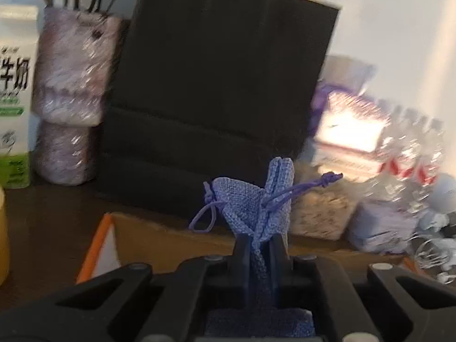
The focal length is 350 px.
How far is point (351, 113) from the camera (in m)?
0.443
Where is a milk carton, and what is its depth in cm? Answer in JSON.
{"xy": [7, 93], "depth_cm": 33.4}
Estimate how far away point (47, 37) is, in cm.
36.1
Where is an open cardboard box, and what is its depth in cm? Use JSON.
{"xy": [109, 242], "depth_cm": 28.0}
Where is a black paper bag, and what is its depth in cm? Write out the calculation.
Pixel: (221, 88)
Endpoints: (112, 74), (309, 123)
Apparent span = sqrt((309 - 112)**2 + (123 - 74)**2) = 203 px
Real span ~ 26.5 cm
Distance from the camera = focal length * real span / apparent span = 350 * 26.5 / 203 = 45.7 cm
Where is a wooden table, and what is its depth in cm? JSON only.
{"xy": [49, 219], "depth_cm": 35.8}
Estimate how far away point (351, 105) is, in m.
0.440
